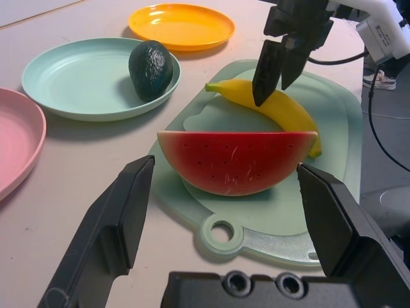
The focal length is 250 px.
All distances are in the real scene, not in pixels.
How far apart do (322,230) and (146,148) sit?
8.64 inches

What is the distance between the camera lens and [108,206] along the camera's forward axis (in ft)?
0.282

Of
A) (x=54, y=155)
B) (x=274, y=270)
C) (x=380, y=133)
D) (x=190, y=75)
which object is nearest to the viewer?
(x=274, y=270)

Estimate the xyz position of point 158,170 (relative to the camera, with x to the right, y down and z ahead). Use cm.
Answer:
(-4.7, 1.5, 26.1)

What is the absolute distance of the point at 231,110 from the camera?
1.119 ft

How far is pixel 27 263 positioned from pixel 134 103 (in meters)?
0.211

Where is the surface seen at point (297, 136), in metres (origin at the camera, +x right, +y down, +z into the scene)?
(0.076, -0.016, 0.207)

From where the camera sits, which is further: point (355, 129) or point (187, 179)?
point (355, 129)

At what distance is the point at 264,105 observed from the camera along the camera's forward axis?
0.324m

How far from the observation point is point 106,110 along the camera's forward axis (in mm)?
319

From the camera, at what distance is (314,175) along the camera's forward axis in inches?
4.29

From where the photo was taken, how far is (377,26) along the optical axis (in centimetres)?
28.1

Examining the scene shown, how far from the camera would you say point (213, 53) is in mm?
456

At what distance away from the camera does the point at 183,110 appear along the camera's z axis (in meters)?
0.334

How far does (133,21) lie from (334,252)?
53.5 centimetres

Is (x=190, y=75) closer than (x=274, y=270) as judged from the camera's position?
No

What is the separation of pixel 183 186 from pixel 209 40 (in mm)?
343

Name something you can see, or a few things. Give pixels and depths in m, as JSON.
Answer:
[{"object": "watermelon", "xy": [237, 160], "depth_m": 0.212}]
